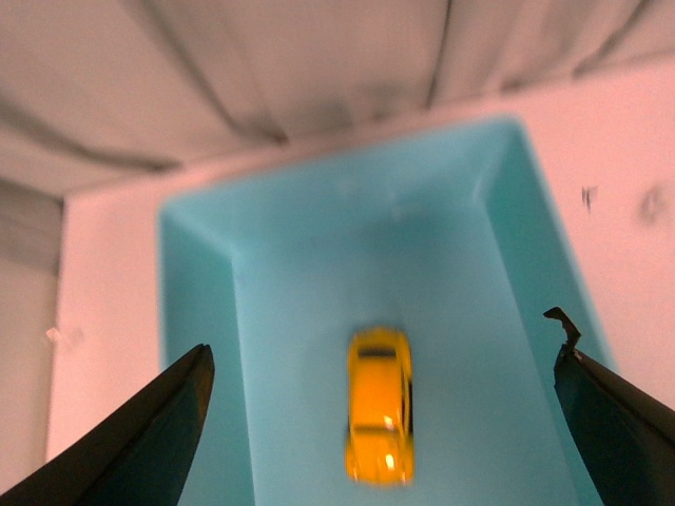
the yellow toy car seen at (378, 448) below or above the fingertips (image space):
below
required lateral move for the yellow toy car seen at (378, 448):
right
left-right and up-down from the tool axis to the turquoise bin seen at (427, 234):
right: 0.068 meters and down: 0.090 meters
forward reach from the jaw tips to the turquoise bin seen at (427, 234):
0.240 meters
